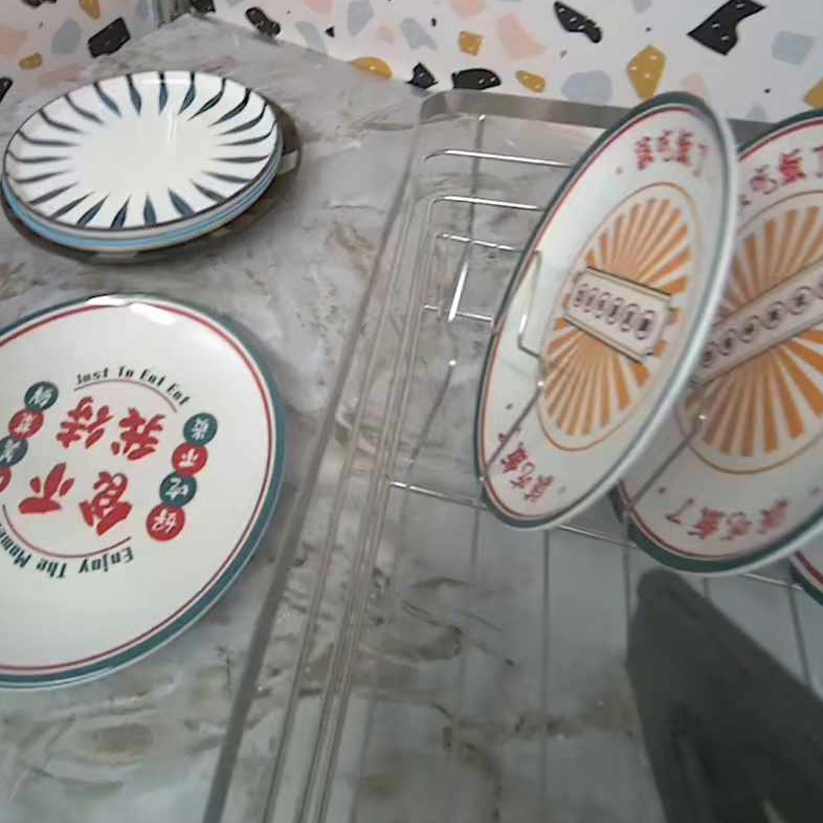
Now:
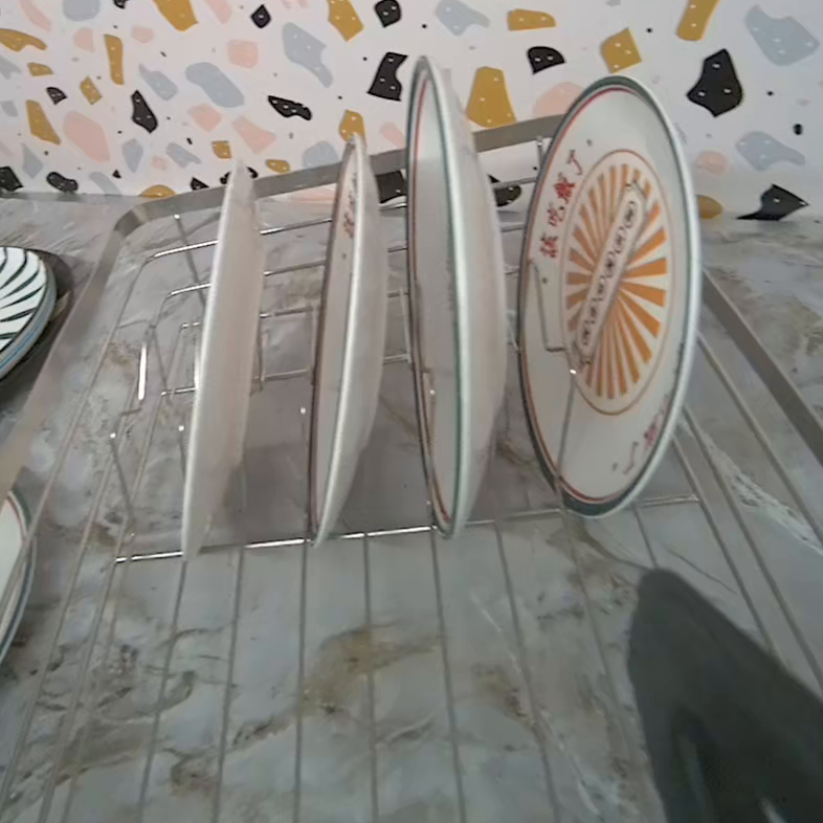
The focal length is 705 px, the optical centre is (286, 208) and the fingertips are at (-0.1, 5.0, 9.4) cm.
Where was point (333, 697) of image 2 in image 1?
[631, 721]
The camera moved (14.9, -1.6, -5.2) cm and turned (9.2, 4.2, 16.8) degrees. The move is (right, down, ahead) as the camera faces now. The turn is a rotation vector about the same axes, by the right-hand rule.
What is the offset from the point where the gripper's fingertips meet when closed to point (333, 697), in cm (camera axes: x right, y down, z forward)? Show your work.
In image 1: (631, 721)
Lens distortion: small
Corrected for the turn = (631, 721) rotated by (-9.2, -4.2, -16.8) degrees = (768, 755)
Shift in x = 768 - 333 = 435 px
Pixels from centre = 768 - 286 = 482 px
Depth = (focal length × move right - pixels from centre × move ahead) / shift = (705 × 14.9 - 482 × (-5.2)) / 435 = (10504.5 - (-2506.4)) / 435 = 13010.9 / 435 = 29.9 cm
Right of the camera ≈ 2.0 cm
Down from the camera ≈ 19.5 cm
Offset = (right, down, depth) - fingertips = (2.0, 19.5, 29.9) - (-0.1, 5.0, 9.4) = (2.1, 14.5, 20.5) cm
Between the fingers? no
